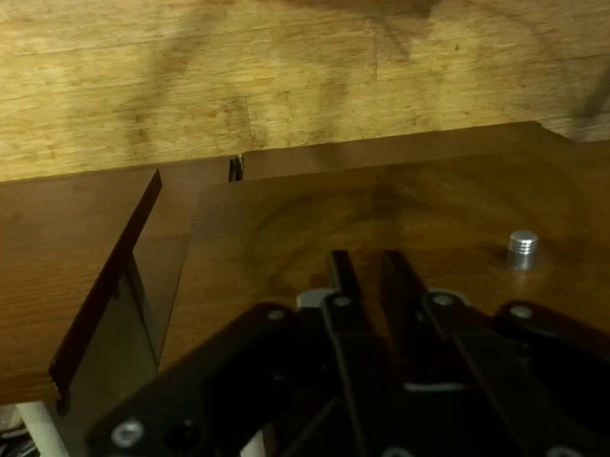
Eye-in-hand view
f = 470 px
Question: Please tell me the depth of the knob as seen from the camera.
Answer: 228 mm.

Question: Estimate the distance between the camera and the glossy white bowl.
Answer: I'd need a view that shows the glossy white bowl, and this one doesn't.

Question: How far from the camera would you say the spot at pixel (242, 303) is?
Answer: 223 mm.

